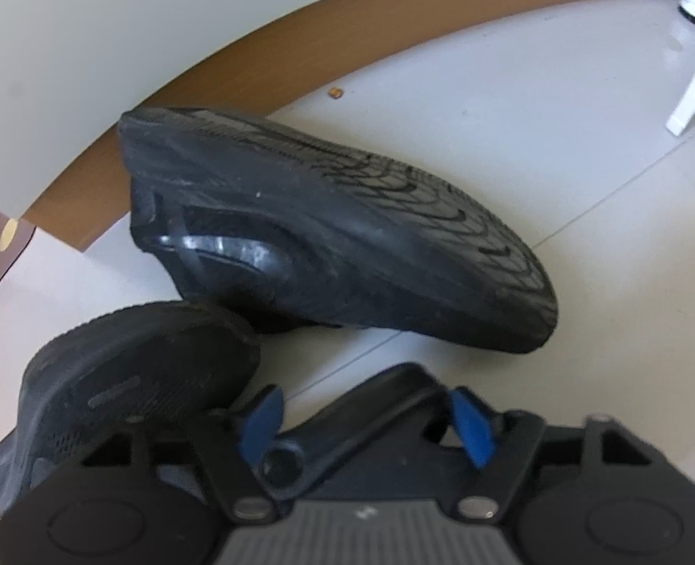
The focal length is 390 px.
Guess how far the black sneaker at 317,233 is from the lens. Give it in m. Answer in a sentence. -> It's roughly 0.144 m from the lens.
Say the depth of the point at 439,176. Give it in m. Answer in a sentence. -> I'd estimate 0.232 m.
